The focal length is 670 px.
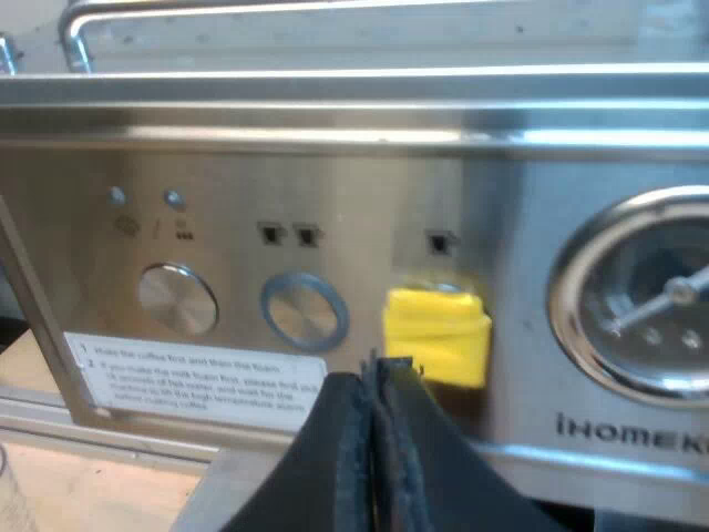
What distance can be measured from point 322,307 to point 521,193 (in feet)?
0.16

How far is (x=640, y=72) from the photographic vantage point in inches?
4.31

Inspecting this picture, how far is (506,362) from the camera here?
138 mm

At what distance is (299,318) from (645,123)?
0.251ft

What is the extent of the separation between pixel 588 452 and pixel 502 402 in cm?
2.1

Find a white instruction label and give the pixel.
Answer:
[199, 378]

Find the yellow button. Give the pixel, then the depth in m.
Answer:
(435,333), 0.134 m

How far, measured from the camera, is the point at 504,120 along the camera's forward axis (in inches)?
4.57

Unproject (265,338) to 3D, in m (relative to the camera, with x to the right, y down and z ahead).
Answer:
(-0.022, 0.014, 0.150)

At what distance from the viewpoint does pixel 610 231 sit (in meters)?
0.12

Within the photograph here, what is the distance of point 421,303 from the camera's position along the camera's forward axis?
13.1cm

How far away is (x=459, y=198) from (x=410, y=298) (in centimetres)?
2.2

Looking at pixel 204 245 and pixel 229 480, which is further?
pixel 229 480

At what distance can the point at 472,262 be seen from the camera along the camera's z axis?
0.418 feet

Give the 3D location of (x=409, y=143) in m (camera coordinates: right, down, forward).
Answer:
(0.008, -0.024, 0.119)

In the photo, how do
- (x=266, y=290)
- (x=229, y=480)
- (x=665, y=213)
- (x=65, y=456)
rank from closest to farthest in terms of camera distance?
1. (x=665, y=213)
2. (x=266, y=290)
3. (x=229, y=480)
4. (x=65, y=456)

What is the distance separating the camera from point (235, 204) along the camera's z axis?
0.441 feet

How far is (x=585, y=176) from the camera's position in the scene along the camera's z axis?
115mm

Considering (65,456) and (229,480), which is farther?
(65,456)
